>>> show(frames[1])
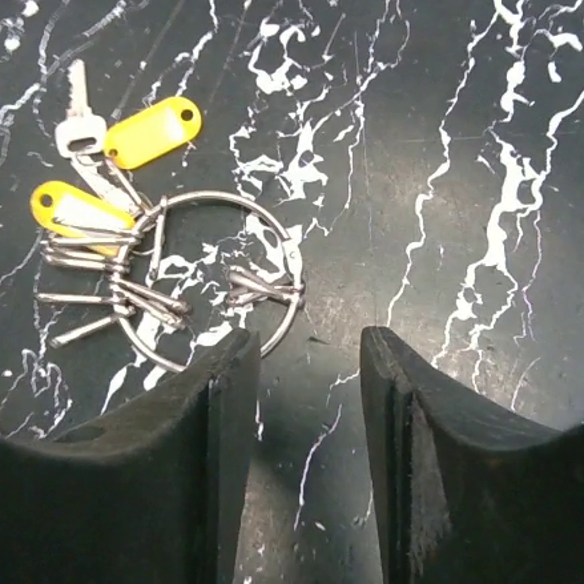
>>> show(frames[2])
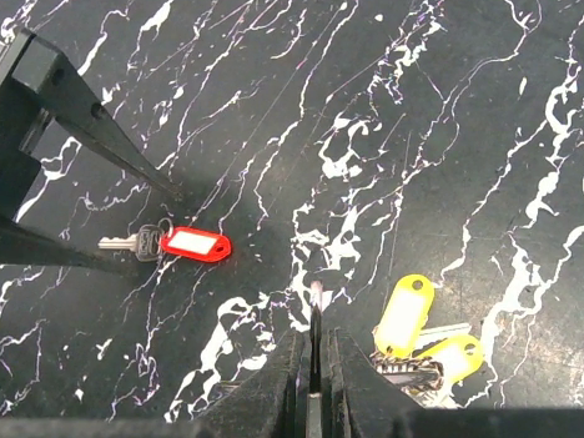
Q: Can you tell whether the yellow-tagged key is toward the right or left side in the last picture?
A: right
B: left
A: A: right
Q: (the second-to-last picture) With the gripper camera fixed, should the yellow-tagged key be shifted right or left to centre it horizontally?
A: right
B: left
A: A: right
